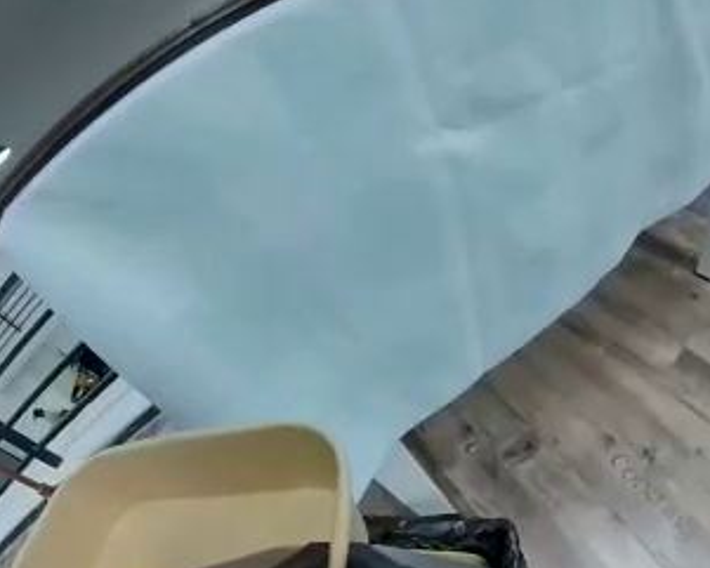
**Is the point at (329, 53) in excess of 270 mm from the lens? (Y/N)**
N

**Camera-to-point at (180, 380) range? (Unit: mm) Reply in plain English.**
It's roughly 174 mm from the lens.

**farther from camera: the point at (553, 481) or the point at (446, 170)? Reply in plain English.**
That would be the point at (553, 481).

